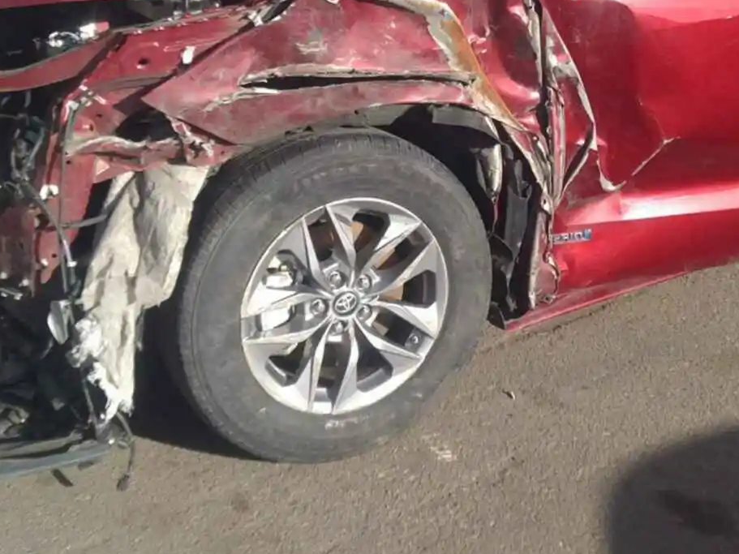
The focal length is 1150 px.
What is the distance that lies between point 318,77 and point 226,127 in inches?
9.7

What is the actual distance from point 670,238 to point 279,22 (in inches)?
54.0

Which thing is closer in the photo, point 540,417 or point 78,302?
point 78,302

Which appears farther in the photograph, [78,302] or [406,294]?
[406,294]

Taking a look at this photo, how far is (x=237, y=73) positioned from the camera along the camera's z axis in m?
2.56

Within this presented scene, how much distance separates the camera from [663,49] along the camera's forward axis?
299 cm

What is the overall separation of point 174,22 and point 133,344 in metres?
0.72

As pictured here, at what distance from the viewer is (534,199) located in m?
3.04

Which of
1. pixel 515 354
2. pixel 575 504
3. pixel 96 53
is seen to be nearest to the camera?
pixel 96 53

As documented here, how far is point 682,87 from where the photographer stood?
3.08 meters

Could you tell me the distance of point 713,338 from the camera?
371cm

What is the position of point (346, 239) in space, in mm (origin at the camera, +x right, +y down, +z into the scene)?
(-54, -93, 2841)

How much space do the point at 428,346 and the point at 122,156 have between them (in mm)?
973

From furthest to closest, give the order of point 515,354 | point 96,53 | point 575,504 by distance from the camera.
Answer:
point 515,354, point 575,504, point 96,53

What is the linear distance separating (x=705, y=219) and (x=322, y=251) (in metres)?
1.18

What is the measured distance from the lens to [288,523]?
113 inches

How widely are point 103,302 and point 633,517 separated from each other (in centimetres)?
139

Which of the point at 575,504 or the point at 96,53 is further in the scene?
the point at 575,504

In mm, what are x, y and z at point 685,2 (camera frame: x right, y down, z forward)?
(844, -732, 2983)

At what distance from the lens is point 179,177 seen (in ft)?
8.62

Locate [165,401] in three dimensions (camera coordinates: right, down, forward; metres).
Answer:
(-0.56, 0.34, 3.27)

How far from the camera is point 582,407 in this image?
3323 millimetres

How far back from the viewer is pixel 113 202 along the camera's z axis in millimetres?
2613
